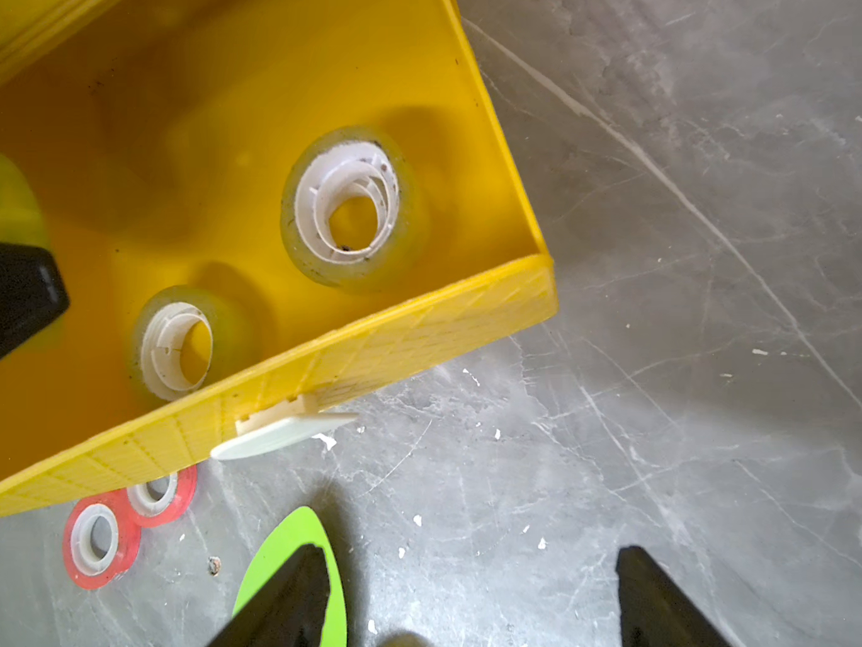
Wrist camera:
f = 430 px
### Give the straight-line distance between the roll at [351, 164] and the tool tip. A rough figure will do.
My estimate: 0.12 metres.

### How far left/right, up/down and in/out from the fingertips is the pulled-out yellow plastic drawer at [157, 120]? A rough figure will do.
Approximately 0.14 metres to the left, 0.08 metres up and 0.15 metres forward.

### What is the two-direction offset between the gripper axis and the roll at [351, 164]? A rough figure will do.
The in-plane displacement from the gripper axis to the roll at [351, 164] amounts to 0.04 metres to the left and 0.07 metres up.

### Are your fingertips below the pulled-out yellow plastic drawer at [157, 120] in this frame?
Yes.

